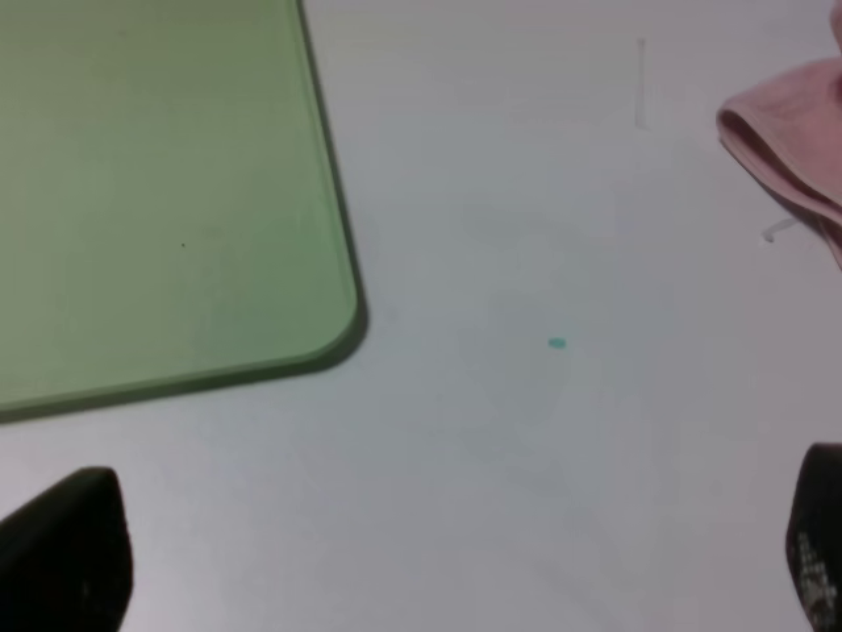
Would the gripper have to move left or right to meet the towel seen at (x=790, y=146)?
Right.
How far forward is the towel seen at (x=790, y=146), measured from the fingertips along where the gripper points?
Approx. 34.6 centimetres.
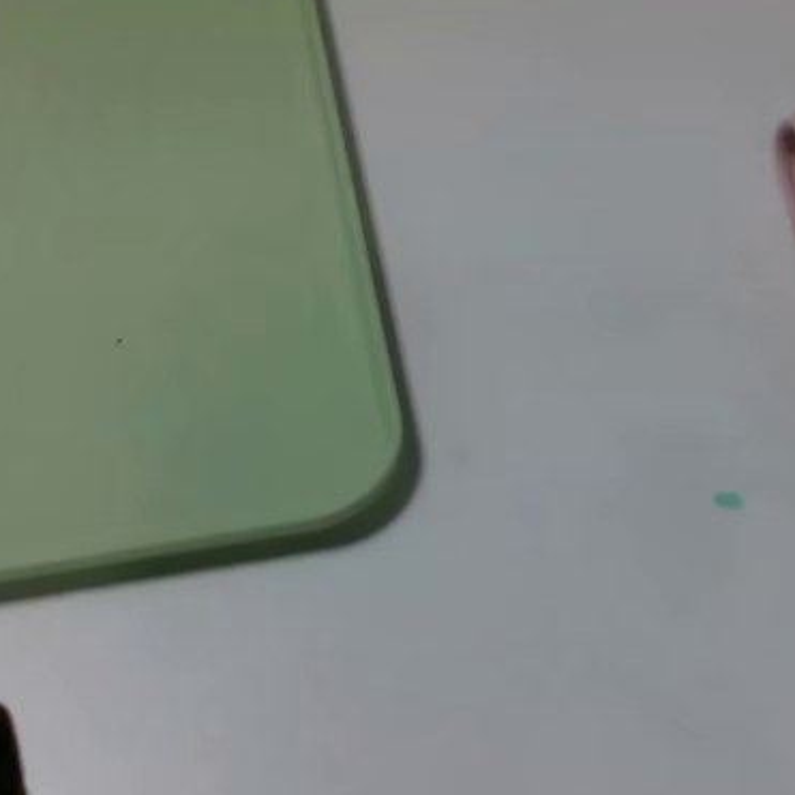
Would the gripper have to move left or right to meet the tray seen at (x=78, y=223)?
Left.
How far forward is the tray seen at (x=78, y=223), measured from the fingertips along where the gripper points?
Approx. 35.0 centimetres.
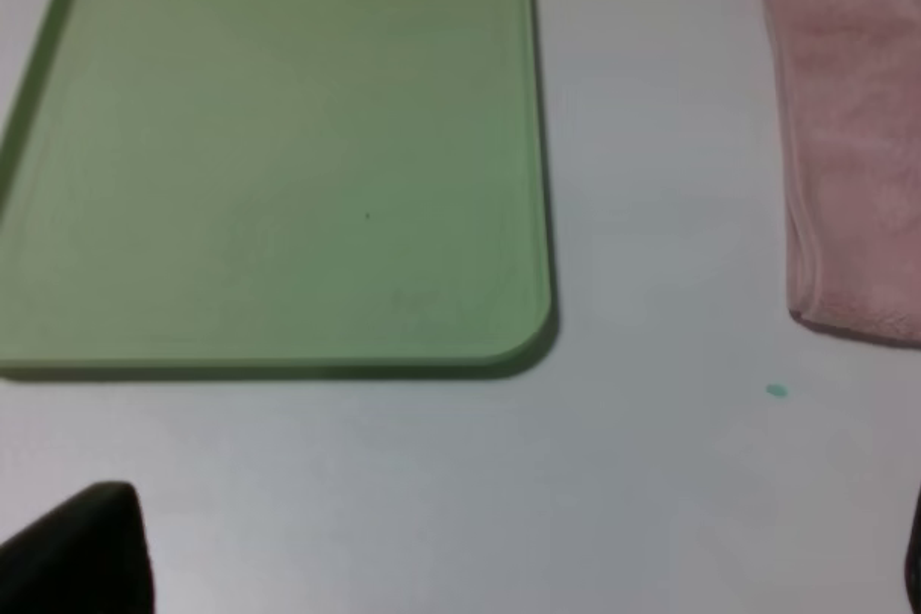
Would the gripper have to move left or right to meet the flat light-green plastic tray seen at (x=271, y=172)?
Left.
How far forward is the flat light-green plastic tray seen at (x=271, y=172), measured from the fingertips along where the gripper points?
Approx. 34.7 centimetres.
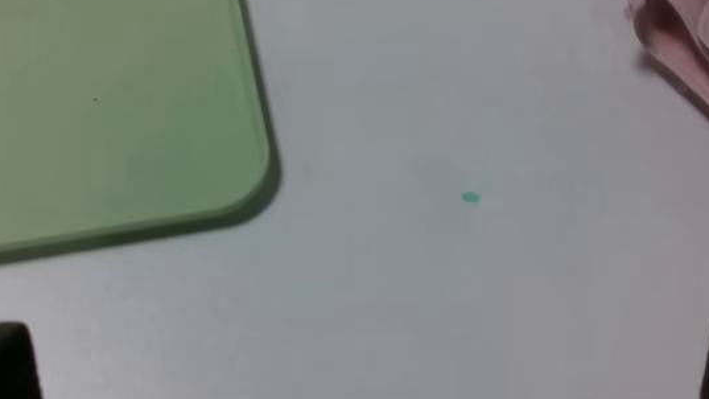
Would the gripper have to move left or right to meet the tray seen at (x=71, y=52)?
Left.
How far forward is the tray seen at (x=71, y=52), measured from the fingertips along where the gripper points?
Approx. 33.7 centimetres.
